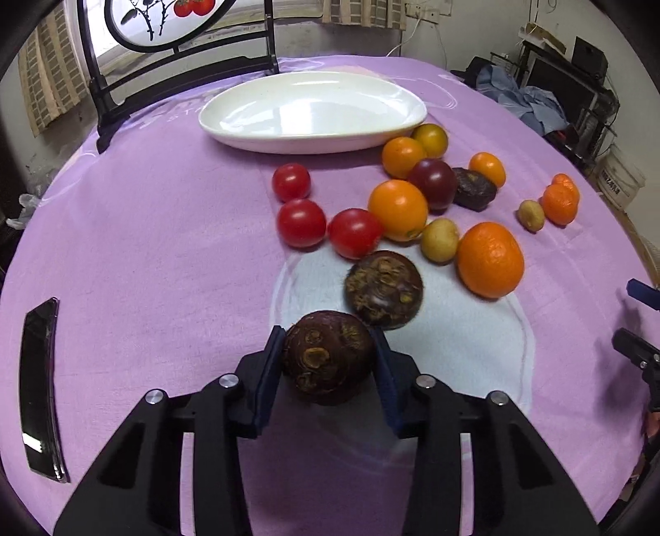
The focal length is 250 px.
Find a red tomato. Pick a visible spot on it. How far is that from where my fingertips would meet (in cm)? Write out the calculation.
Where the fingertips would meet: at (325, 337), depth ≈ 13.1 cm
Red tomato: at (354, 231), depth ≈ 13.3 cm
Ahead = object depth - fingertip depth = 13.3 - 13.1 = 0.2 cm
Right of the fingertips ≈ 1.5 cm
Down from the fingertips ≈ -5.6 cm
Distance = √(ahead² + right² + down²) = √(0.2² + 1.5² + (-5.6)²) = 5.8 cm
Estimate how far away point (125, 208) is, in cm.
18.0
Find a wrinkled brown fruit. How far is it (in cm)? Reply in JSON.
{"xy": [328, 356], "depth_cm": 9.7}
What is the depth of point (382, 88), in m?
0.281
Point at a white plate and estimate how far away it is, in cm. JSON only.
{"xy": [310, 112], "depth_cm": 25.9}
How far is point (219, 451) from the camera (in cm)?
4.8
